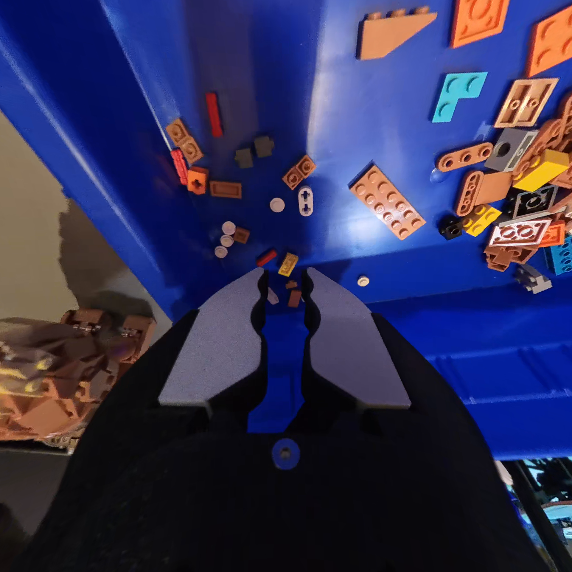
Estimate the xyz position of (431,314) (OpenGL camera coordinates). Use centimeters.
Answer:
(10.4, -2.0, -17.1)

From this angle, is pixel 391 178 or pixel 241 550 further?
pixel 391 178

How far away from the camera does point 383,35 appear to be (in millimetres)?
85

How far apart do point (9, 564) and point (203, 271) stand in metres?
0.22

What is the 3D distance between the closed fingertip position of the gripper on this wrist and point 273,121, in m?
0.07

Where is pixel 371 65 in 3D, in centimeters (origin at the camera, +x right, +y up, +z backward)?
(3.4, 8.7, -9.5)

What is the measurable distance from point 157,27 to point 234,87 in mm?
31

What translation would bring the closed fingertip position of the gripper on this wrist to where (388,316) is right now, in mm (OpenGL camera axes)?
(76, -30, -32)

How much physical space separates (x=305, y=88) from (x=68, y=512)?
144 millimetres

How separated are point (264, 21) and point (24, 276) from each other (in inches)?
8.37

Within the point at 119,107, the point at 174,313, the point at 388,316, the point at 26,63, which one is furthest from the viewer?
the point at 388,316

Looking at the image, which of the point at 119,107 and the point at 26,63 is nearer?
the point at 26,63

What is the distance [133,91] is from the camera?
94 mm

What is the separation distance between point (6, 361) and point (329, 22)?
166 mm

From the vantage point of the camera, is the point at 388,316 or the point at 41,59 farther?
the point at 388,316

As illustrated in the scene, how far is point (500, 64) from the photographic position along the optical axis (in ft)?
0.31

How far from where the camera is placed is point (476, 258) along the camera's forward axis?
0.523 feet

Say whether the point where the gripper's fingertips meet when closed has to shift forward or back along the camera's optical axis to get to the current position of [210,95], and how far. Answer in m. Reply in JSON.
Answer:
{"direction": "back", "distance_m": 0.047}

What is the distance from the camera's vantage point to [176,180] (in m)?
0.12

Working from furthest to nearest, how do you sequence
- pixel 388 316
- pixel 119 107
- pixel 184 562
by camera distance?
1. pixel 388 316
2. pixel 119 107
3. pixel 184 562

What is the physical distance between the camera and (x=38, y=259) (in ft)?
0.52

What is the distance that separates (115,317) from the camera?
199 mm

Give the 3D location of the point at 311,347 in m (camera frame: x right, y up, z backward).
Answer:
(0.009, -0.020, -0.079)

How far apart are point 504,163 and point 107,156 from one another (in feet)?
0.53

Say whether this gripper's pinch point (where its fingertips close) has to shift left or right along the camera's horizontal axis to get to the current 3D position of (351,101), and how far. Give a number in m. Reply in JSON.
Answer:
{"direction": "right", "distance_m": 0.028}

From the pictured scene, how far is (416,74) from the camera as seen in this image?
3.82 inches

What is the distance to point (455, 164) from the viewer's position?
0.380ft
